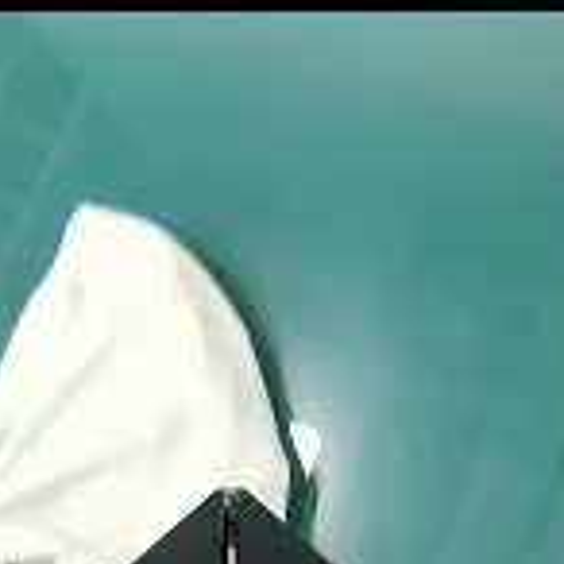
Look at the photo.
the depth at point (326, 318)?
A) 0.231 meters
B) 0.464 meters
B)
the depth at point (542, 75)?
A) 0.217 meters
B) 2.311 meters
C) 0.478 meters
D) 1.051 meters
C)
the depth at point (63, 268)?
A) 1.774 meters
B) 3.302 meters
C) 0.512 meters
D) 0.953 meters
C)
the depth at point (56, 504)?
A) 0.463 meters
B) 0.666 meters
A)
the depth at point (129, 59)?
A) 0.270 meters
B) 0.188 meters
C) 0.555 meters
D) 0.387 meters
C)
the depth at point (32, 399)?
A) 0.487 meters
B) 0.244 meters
A)
